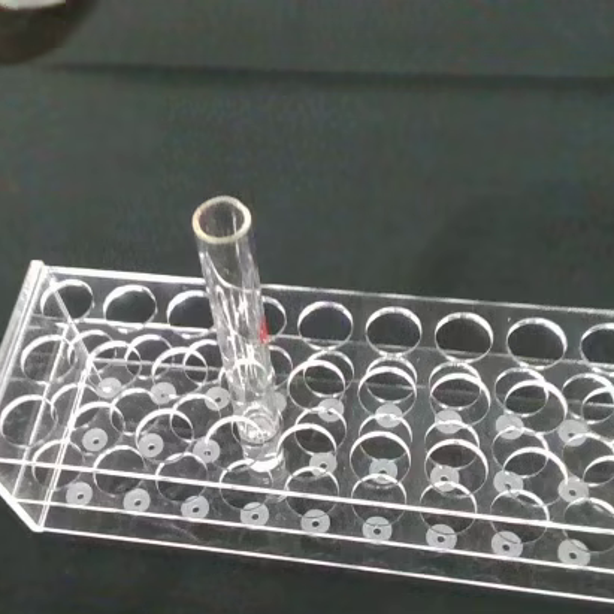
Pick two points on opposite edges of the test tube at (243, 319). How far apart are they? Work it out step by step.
True span ≈ 1.5 cm
Opposite edges: (215, 325), (263, 315)
Apparent span = √((263 - 215)² + (325 - 315)²) = 49 px
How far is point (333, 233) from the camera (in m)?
0.430
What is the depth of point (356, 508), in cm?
35.4
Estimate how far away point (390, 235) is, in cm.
42.7
